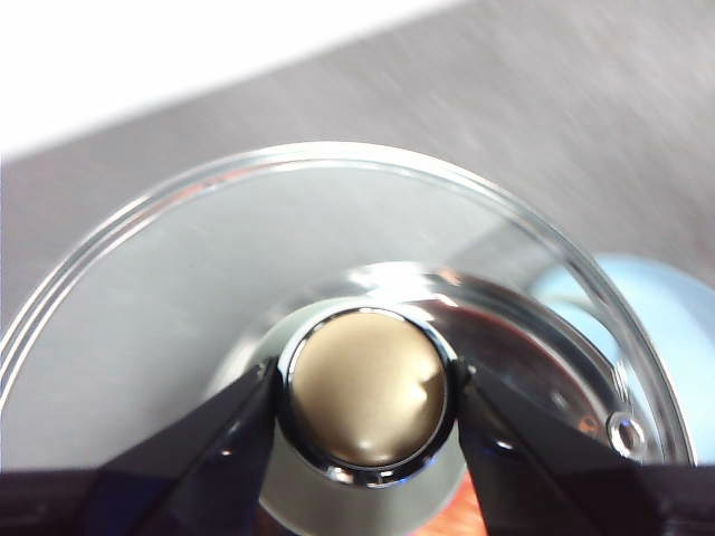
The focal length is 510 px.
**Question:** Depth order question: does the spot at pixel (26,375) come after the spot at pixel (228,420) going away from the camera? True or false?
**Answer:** True.

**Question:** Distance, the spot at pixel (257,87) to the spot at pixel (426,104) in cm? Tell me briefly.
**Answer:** Somewhere around 22.5 centimetres.

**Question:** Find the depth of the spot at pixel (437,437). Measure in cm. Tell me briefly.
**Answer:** Looks like 11.0 centimetres.

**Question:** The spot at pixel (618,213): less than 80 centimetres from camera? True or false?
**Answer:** True.

